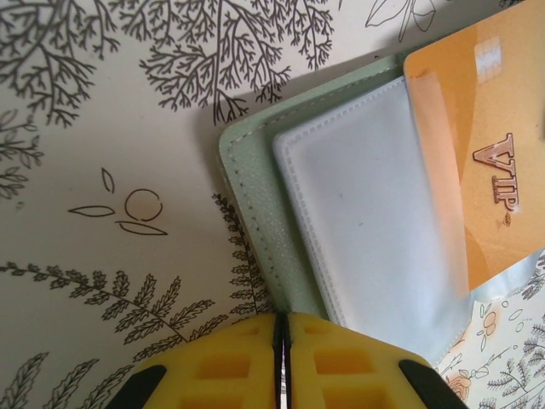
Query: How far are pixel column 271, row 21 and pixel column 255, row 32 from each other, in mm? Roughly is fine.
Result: around 5 millimetres
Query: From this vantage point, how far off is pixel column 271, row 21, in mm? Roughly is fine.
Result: around 74 millimetres
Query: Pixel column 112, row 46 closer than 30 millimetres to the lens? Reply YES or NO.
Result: NO
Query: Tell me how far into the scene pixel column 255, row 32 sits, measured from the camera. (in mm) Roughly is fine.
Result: around 73 millimetres
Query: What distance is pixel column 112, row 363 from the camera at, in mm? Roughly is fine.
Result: around 75 millimetres
